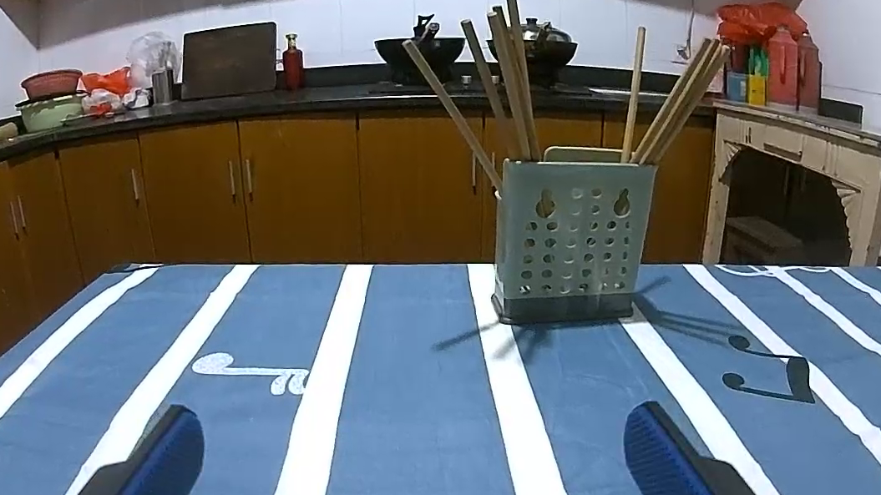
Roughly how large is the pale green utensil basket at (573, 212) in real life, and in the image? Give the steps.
Real size ≈ 15.9 cm
Edges: (571, 320), (577, 148)
Size in pixels = √((577 - 571)² + (320 - 148)²) = 172 px
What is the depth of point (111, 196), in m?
1.592
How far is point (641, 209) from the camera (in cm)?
41.4
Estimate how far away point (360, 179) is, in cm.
157.5
